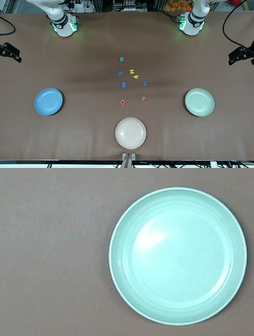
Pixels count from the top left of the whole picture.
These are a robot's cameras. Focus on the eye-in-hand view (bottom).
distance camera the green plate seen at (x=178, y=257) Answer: I'd estimate 60.1cm.
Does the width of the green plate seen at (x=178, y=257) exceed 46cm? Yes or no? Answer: No
